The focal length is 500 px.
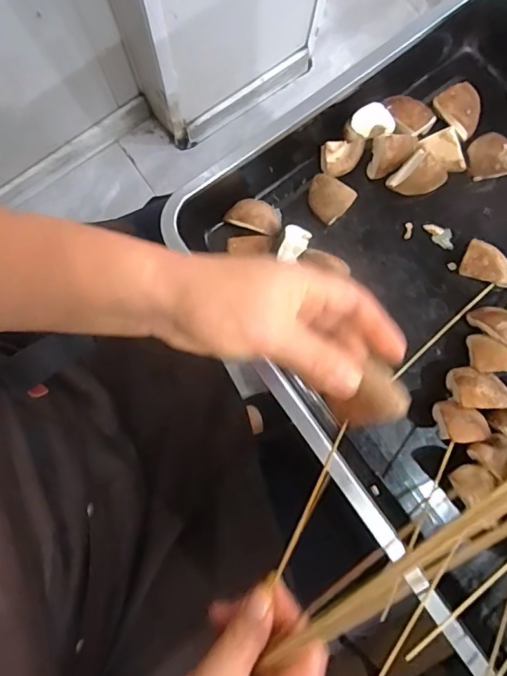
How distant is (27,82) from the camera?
0.837 m

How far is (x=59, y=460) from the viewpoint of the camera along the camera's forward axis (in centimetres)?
39.7

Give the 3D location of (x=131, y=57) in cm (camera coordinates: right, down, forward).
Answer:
(-24.9, -57.1, 94.7)

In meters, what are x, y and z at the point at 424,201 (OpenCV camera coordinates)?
(0.164, -0.133, 0.484)

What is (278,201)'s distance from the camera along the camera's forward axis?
1.587ft

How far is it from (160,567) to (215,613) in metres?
0.138

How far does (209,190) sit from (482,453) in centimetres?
31.3

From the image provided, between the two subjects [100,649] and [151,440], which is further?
[151,440]

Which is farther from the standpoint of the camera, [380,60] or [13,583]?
[380,60]

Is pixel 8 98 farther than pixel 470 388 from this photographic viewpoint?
Yes

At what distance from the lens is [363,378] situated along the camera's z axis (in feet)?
1.009

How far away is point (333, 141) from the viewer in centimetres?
45.5

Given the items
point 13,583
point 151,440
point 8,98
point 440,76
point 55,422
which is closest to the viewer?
point 13,583

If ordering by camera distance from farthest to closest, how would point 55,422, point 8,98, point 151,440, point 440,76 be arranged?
point 8,98 > point 151,440 > point 440,76 > point 55,422

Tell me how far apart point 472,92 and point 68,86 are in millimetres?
772

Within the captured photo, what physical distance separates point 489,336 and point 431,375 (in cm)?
5.9

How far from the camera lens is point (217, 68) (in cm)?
95.5

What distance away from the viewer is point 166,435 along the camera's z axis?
0.579 meters

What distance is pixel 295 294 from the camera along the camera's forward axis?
0.300m

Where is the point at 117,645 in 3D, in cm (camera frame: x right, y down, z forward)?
(-11.3, 24.7, 44.4)

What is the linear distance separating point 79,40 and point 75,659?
2.983ft

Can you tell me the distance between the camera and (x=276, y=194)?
0.480m

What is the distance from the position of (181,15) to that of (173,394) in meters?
0.615
